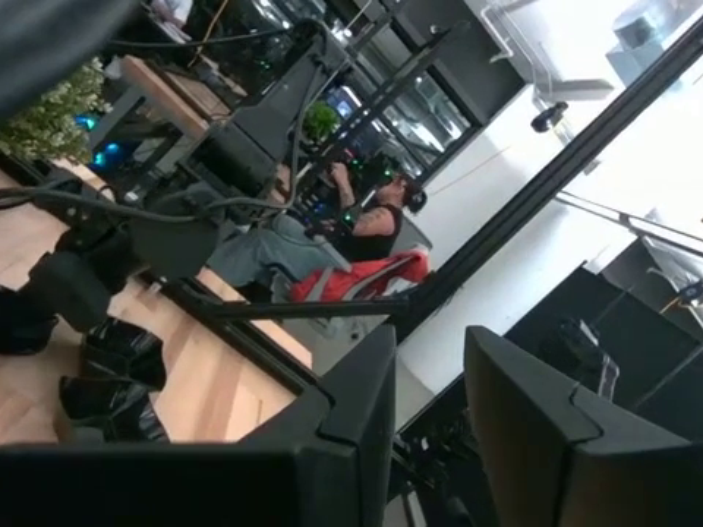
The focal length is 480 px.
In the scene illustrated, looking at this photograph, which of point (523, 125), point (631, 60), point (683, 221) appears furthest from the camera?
point (523, 125)

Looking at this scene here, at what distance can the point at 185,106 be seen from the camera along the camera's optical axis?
200.4cm

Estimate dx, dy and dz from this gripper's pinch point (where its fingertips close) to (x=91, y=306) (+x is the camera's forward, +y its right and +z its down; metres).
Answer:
(0.322, -0.244, 0.018)

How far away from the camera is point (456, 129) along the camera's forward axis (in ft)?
15.123

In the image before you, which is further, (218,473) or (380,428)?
(380,428)

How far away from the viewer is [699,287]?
144.67 inches

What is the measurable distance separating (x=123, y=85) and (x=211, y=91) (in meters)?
0.759

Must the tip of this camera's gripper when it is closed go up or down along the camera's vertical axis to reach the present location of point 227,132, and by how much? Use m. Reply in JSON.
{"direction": "up", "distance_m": 0.143}

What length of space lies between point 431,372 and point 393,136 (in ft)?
7.519

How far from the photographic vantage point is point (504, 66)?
14.850 ft

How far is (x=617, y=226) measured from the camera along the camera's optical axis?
383.4 cm

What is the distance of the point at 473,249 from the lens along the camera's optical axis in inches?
28.44

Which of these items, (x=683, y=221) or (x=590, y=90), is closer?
(x=683, y=221)

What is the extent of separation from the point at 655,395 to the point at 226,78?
2633 millimetres

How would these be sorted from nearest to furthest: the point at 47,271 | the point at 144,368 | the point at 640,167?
the point at 47,271 < the point at 144,368 < the point at 640,167

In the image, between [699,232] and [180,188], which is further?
[699,232]

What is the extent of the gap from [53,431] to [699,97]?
12.149 feet

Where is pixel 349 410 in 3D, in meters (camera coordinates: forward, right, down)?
(0.066, 0.000, 0.021)

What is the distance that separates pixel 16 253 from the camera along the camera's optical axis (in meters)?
0.550

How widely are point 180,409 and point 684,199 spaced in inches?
147.56

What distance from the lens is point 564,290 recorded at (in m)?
2.857

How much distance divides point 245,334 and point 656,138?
3.610m

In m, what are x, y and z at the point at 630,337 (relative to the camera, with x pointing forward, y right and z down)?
(2.259, 1.400, 0.372)

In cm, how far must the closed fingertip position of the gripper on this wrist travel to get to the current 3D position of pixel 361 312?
64.0

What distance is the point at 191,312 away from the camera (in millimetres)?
733

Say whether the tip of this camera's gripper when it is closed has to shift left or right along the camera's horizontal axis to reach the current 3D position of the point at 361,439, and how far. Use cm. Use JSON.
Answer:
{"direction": "left", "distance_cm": 1.8}

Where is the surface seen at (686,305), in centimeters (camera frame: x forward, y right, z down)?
(369.0, 277.4, 34.7)
